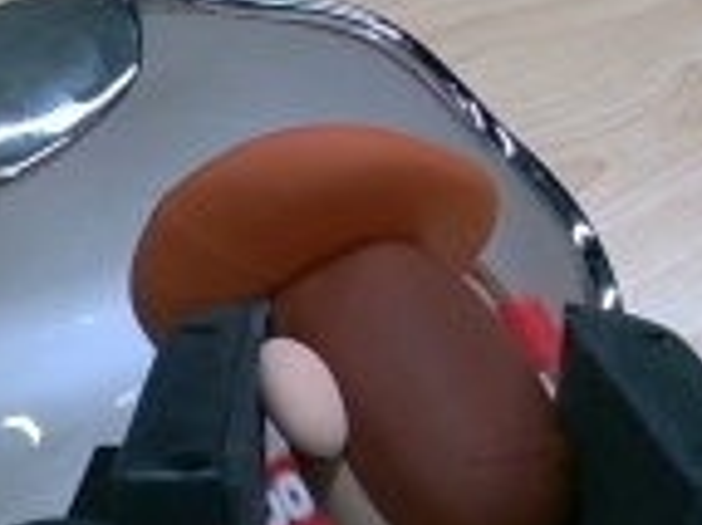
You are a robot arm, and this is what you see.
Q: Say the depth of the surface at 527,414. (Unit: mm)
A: 97 mm
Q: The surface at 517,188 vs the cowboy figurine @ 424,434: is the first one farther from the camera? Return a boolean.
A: True
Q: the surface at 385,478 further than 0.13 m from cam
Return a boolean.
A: False
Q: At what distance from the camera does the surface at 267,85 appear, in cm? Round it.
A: 17 cm
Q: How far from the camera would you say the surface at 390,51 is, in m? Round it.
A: 0.17 m
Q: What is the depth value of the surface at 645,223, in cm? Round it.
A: 28 cm
